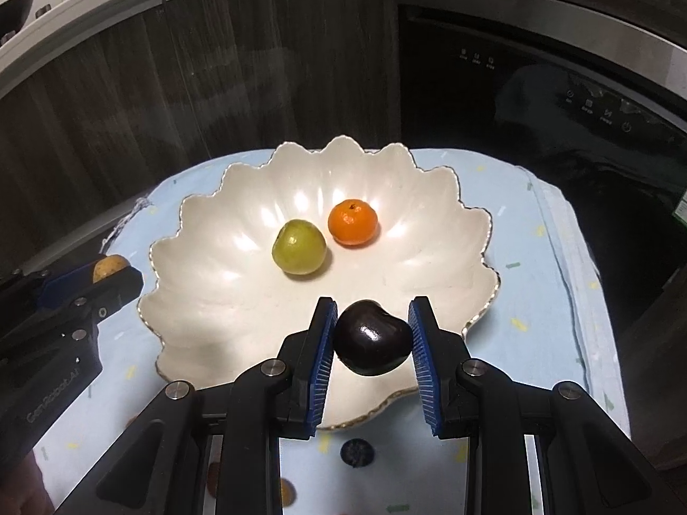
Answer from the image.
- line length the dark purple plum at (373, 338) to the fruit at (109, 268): 151 mm
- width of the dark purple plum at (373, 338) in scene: 28 mm
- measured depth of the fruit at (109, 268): 137 mm
